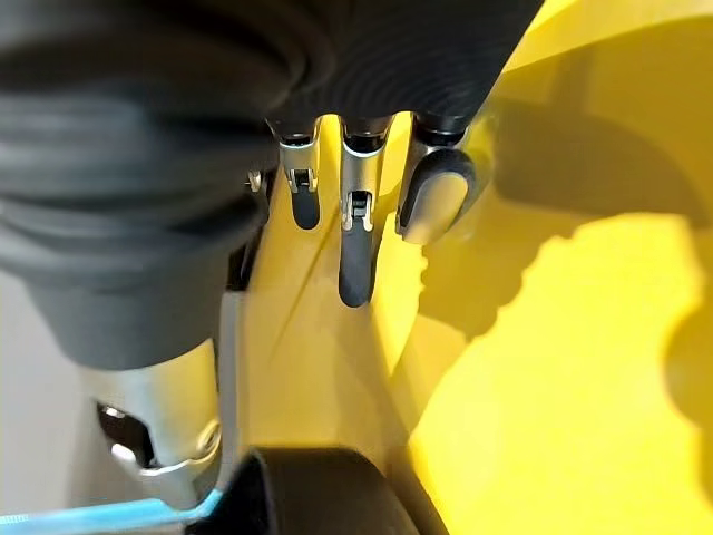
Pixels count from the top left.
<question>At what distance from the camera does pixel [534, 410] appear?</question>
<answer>It's about 10.4 centimeters away.</answer>
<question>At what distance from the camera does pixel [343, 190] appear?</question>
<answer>It's about 13.1 centimeters away.</answer>
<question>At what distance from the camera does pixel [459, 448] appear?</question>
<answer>It's about 12.4 centimeters away.</answer>
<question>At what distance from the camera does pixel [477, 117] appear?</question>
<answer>It's about 12.8 centimeters away.</answer>
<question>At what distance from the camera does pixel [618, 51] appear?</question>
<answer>It's about 9.0 centimeters away.</answer>
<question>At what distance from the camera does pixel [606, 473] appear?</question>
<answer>It's about 8.7 centimeters away.</answer>
